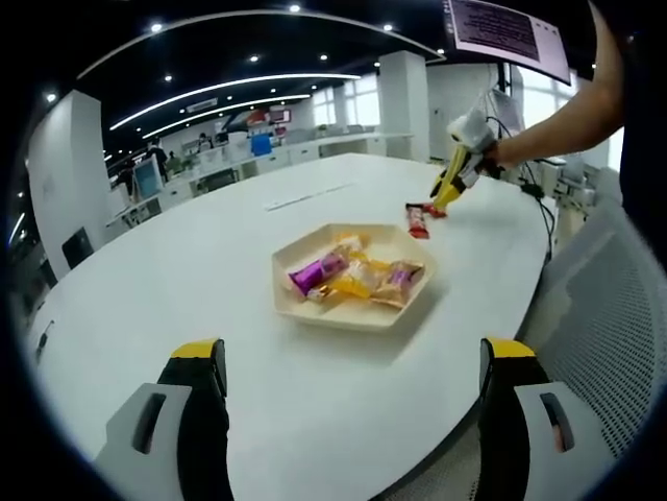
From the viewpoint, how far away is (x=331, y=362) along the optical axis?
189 millimetres

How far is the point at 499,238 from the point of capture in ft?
1.12

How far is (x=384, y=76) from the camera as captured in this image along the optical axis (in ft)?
11.85

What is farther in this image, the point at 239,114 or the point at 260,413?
the point at 239,114

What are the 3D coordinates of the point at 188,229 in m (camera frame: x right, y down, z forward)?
(-0.474, -0.062, 0.533)

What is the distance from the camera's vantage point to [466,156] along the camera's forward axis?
1.163 feet

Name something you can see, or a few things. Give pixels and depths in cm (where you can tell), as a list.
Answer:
- red snacks (419, 220): 39.0 cm
- cream hexagonal tray (302, 303): 25.4 cm
- grey mesh chair (616, 314)
- black cable (544, 214)
- round white table (208, 271): 33.4 cm

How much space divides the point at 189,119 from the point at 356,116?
4946 millimetres

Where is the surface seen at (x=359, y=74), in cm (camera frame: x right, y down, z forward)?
(33.5, -467.3, 450.8)

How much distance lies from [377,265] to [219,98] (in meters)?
6.80

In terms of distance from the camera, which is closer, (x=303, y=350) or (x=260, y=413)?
(x=260, y=413)

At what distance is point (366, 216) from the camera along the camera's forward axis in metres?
0.46

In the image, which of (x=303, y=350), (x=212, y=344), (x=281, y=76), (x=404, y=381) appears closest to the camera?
(x=212, y=344)

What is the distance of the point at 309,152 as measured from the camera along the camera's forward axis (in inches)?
99.49

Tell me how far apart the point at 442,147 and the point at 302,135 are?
311.6 centimetres

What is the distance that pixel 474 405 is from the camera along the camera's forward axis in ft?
0.42

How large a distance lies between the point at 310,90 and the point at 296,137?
2788 millimetres

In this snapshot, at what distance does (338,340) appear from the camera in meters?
0.21
